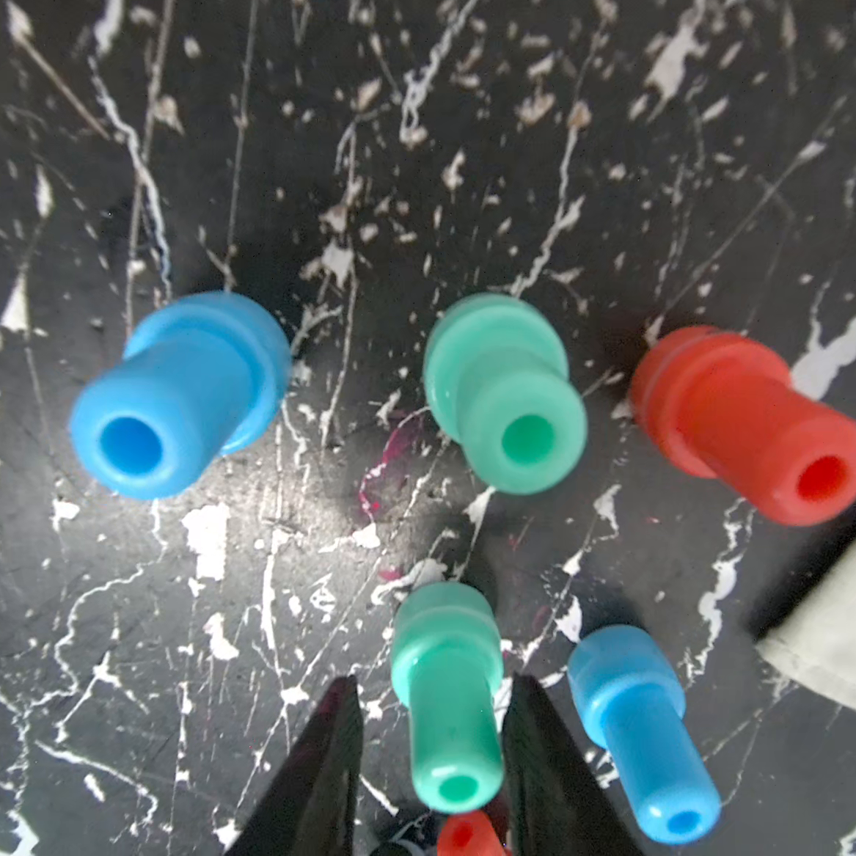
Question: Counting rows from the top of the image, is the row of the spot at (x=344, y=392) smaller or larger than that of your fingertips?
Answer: smaller

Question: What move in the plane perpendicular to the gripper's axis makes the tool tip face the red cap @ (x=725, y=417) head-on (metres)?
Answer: 0.048 m to the right; 0.052 m up

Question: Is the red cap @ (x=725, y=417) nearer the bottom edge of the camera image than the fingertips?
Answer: no

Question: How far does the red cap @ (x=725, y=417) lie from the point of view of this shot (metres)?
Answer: 0.083 m

